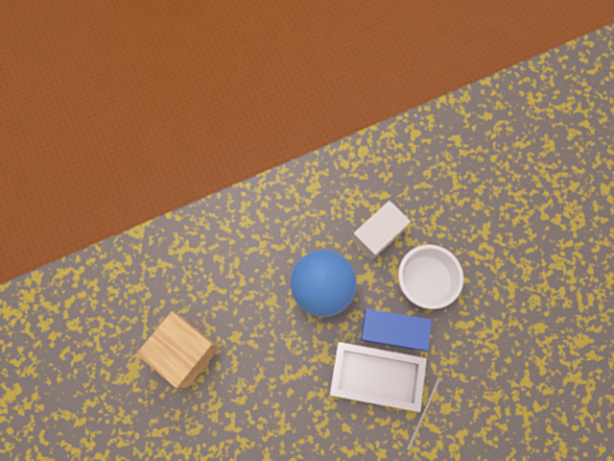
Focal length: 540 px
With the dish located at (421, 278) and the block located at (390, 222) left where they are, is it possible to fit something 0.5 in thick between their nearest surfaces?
yes

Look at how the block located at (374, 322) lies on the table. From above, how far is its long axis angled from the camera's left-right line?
9 deg

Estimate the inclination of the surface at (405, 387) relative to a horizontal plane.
0 deg

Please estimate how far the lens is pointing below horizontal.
74 deg

